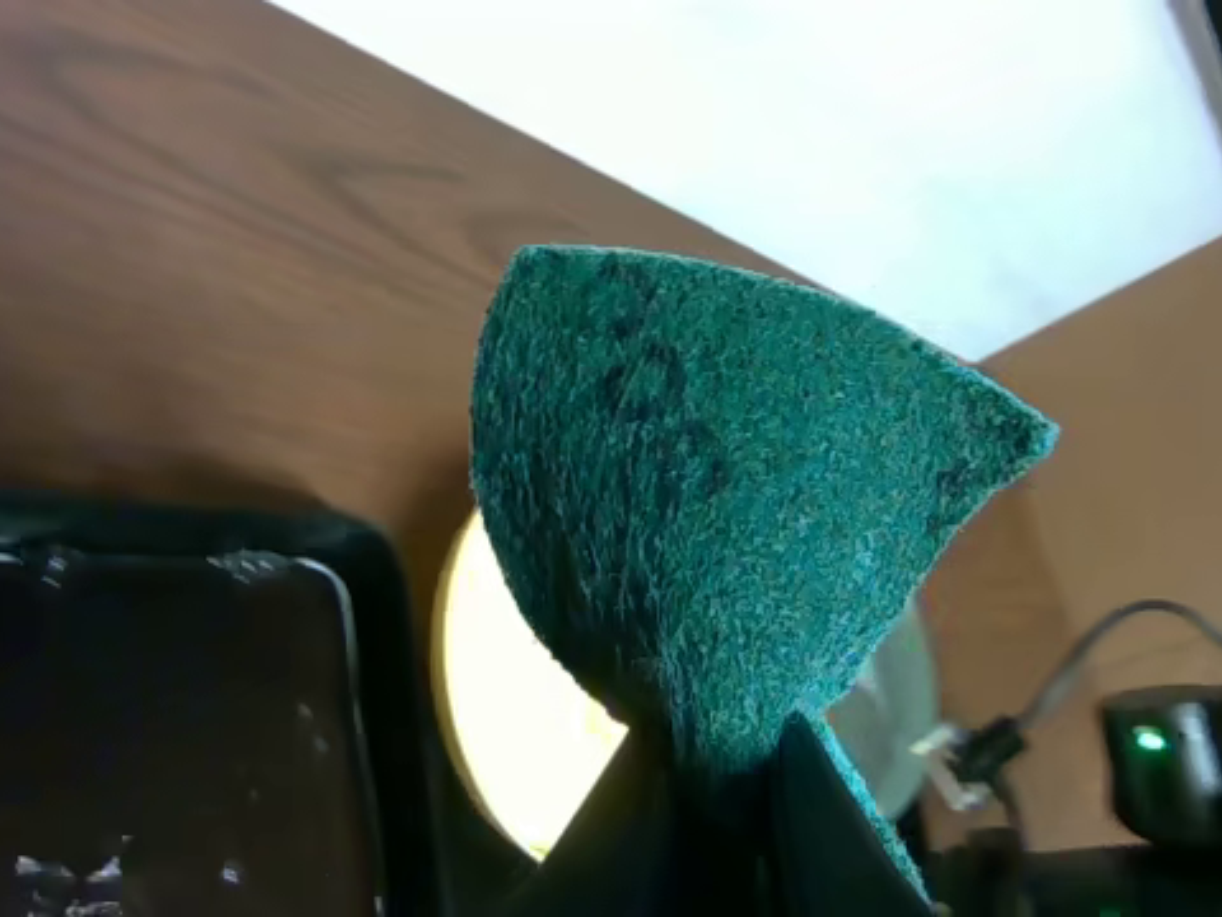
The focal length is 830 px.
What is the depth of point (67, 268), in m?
0.300
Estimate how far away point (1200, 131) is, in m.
0.766
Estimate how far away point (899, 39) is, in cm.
58.2
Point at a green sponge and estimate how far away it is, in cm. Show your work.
Position in the image: (744, 454)
Edges: (500, 292), (892, 621)
Size in the image = sqrt((892 - 500)^2 + (621 - 292)^2) = 512 px
Real size ≈ 5.8 cm
Depth = focal length * real size / size in the image = 830 * 5.8 / 512 = 9.4 cm
